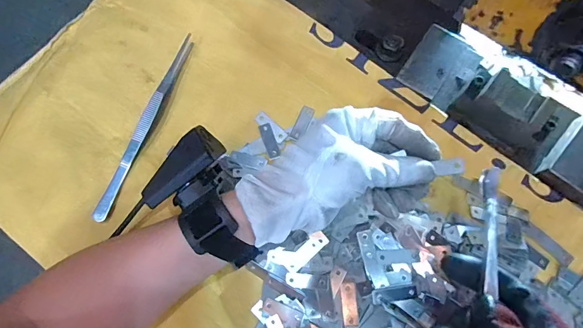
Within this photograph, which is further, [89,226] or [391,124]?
[89,226]

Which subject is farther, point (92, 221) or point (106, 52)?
point (106, 52)

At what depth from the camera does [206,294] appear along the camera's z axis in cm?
30.1

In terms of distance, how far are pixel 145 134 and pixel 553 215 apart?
0.37 meters

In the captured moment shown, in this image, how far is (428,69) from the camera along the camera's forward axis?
370 millimetres

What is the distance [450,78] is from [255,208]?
10.10 inches

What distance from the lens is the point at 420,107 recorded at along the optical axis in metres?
0.36

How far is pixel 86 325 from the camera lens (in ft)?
0.79

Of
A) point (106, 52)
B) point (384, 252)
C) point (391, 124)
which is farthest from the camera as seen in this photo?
point (106, 52)

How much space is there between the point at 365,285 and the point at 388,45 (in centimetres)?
22.9

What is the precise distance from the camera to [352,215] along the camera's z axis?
0.32 metres

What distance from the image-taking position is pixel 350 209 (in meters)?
0.33

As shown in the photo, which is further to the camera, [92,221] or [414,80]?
[414,80]

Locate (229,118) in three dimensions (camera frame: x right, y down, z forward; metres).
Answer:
(-0.062, -0.044, 0.365)

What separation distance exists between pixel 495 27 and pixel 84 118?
0.33 metres

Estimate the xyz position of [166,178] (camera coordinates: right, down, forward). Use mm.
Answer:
(-95, 11, 271)

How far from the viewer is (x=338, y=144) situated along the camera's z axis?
0.824ft

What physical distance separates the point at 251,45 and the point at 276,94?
0.177 ft

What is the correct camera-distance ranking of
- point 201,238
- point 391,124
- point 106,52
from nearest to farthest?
1. point 201,238
2. point 391,124
3. point 106,52

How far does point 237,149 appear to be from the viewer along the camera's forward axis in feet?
1.16

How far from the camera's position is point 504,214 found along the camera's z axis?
34.8cm

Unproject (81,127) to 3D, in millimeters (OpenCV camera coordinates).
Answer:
(-196, -34, 331)

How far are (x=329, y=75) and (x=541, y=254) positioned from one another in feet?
0.80
